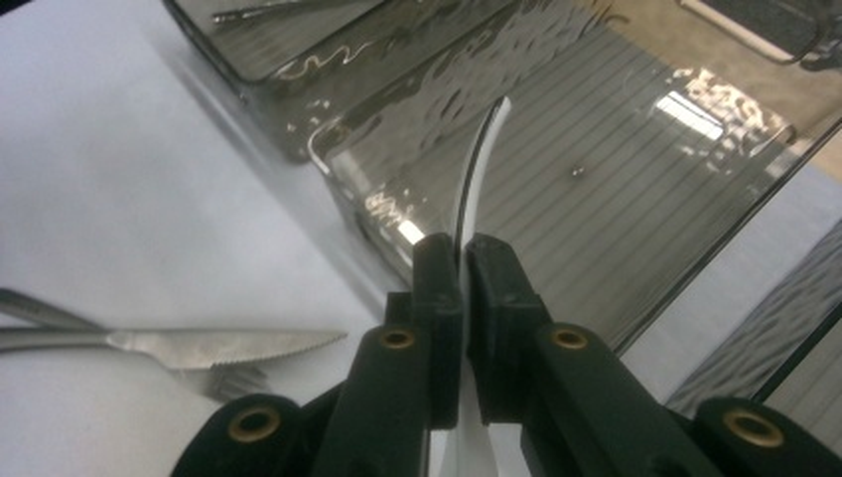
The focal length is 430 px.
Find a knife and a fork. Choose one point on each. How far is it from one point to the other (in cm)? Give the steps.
Knife: pixel (185, 350), depth ~ 22.2 cm
Fork: pixel (229, 382), depth ~ 22.9 cm
Gap in the image plane ~ 2.7 cm
Depth gap = 22.9 - 22.2 = 0.7 cm
Total distance = sqrt(gap in the image plane**2 + depth gap**2) = sqrt(2.7**2 + 0.7**2) = 2.8 cm
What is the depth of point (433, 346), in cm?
7.4
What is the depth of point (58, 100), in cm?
31.0
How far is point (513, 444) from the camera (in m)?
0.211
